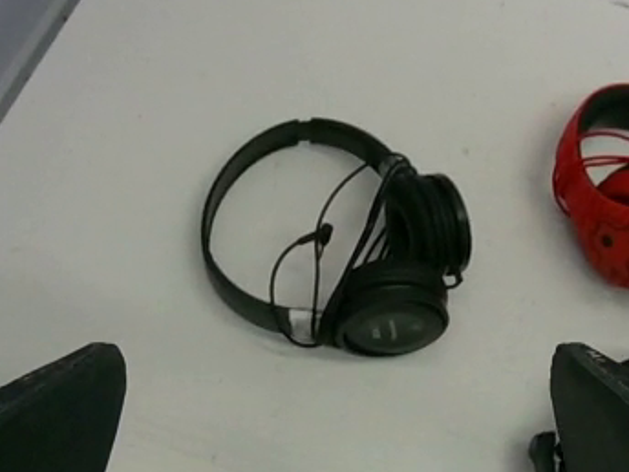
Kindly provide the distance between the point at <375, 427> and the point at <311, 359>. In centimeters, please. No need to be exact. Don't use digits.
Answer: Six centimetres
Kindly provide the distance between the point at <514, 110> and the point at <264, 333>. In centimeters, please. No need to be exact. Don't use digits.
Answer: Twenty-seven centimetres
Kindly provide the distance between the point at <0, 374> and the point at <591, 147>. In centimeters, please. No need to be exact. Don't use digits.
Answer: Forty-five centimetres
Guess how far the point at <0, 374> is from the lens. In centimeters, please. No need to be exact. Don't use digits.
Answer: Forty-one centimetres
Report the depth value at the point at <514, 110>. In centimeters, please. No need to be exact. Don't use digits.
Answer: Fifty-six centimetres
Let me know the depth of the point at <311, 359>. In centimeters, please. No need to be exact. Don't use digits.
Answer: Forty-four centimetres
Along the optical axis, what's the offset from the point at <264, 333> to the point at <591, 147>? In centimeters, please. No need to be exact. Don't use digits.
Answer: Eleven centimetres
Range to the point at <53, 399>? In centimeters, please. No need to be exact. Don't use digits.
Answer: Twelve centimetres
